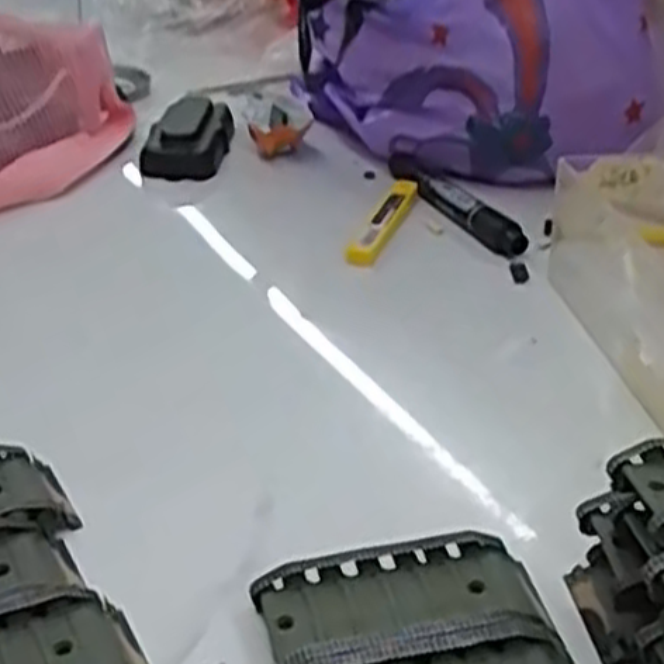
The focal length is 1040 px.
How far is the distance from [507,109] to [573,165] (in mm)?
111

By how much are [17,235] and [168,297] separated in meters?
0.101

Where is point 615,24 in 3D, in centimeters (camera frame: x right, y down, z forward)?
(18.0, -19.5, 64.6)

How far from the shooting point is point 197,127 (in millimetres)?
706

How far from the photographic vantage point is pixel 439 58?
65.7cm

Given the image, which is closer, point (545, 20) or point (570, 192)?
point (570, 192)

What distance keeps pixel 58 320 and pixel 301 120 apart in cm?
22.4

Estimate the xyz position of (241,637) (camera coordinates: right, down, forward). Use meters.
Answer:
(-0.030, 0.103, 0.352)

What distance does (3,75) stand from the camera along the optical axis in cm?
65.4

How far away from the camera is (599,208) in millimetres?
563

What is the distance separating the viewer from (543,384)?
0.735m

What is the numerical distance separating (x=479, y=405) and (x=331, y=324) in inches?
4.98

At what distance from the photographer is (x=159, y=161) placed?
27.19 inches

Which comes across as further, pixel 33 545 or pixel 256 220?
pixel 256 220

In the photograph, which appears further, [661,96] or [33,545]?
[661,96]

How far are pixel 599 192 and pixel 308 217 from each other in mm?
219

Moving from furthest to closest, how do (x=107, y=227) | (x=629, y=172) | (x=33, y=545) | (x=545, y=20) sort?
(x=107, y=227), (x=545, y=20), (x=629, y=172), (x=33, y=545)

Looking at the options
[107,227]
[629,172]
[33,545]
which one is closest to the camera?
[33,545]

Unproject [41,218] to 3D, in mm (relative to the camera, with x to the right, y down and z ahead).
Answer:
(-185, -72, 666)

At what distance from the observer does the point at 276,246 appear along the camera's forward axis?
70.6 centimetres

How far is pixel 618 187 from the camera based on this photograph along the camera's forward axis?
554mm

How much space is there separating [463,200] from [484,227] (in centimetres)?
3.0

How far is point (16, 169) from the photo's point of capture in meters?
0.644
